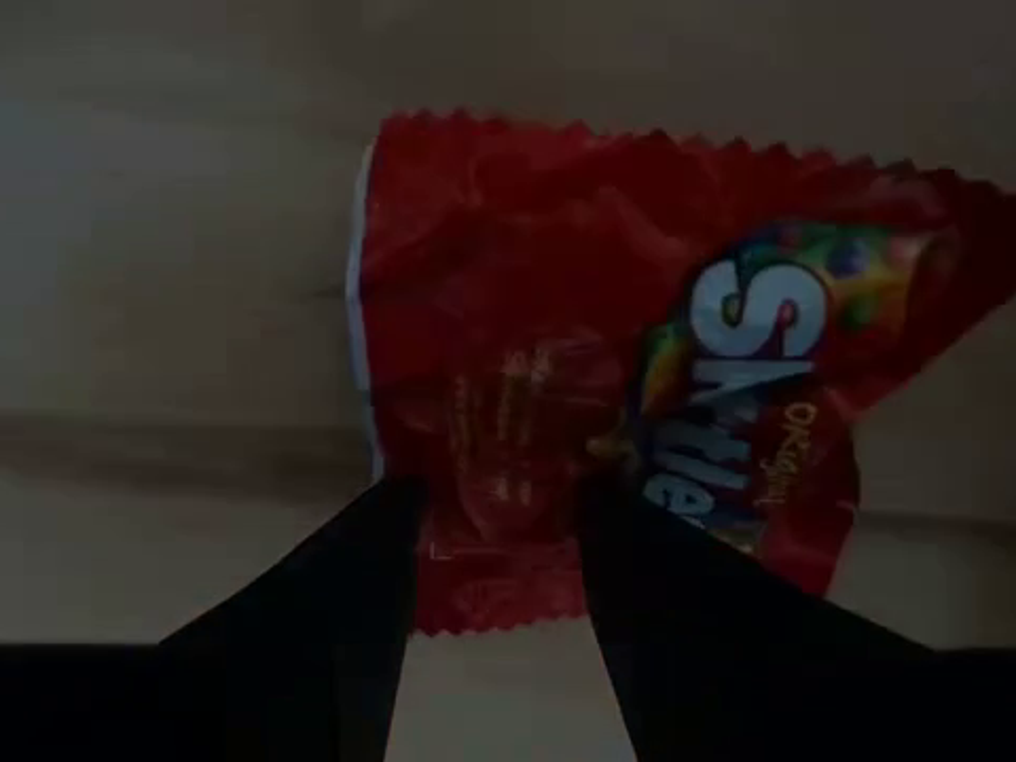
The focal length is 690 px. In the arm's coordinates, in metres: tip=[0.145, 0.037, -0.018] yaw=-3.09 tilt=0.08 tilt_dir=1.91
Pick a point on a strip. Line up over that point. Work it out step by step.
Strip: pixel (504, 454)
Going straight down, the gripper lands at: (502, 501)
Gap right in the picture ≈ 0.000 m
Gap up in the picture ≈ 0.012 m
Picture right, in the arm's axes = (cos(yaw), sin(yaw)) = (cos(-3.09), sin(-3.09)) = (-0.999, -0.052)
Picture up, in the arm's axes = (-sin(yaw), cos(yaw)) = (0.052, -0.999)
Move = gap right × picture right + gap up × picture up = 0.000 × (-0.999, -0.052) + 0.012 × (0.052, -0.999) = (0.001, -0.012) m
Goal = tip + move = (0.145, 0.037) + (0.001, -0.012) = (0.146, 0.025) m
Length of the move = √(0.001² + (-0.012)²) = 0.012 m
Already lined up (within 0.02 m)? 0.012 < 0.02, so yes
